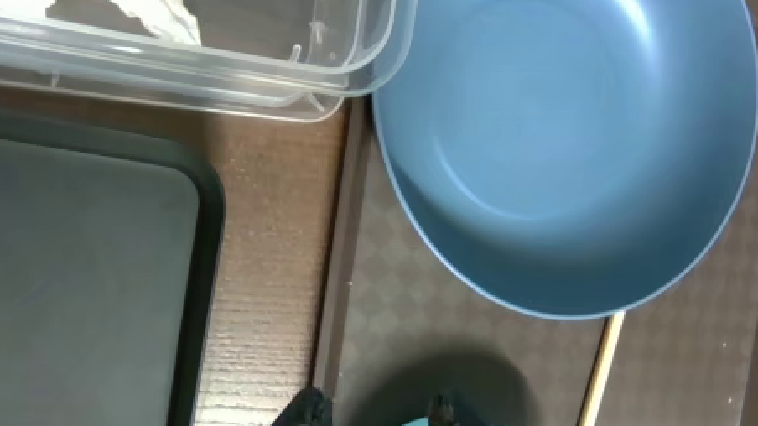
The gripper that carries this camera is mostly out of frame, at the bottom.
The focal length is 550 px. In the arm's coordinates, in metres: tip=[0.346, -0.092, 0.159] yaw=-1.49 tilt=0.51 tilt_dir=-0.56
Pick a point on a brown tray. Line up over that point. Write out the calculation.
Brown tray: pixel (416, 337)
Where the gripper would land: (258, 277)
Gap right in the picture ≈ 0.080 m
Gap up in the picture ≈ -0.034 m
Picture right, in the arm's axes = (cos(yaw), sin(yaw)) = (cos(-1.49), sin(-1.49)) = (0.081, -0.997)
Picture up, in the arm's axes = (-sin(yaw), cos(yaw)) = (0.997, 0.081)
Move = gap right × picture right + gap up × picture up = 0.080 × (0.081, -0.997) + (-0.034) × (0.997, 0.081) = (-0.027, -0.083) m
Target = tip + move = (0.346, -0.092) + (-0.027, -0.083) = (0.319, -0.175) m
Distance to move = √((-0.027)² + (-0.083)²) = 0.087 m
Already lined up (within 0.02 m)? 0.087 ≥ 0.02, so no
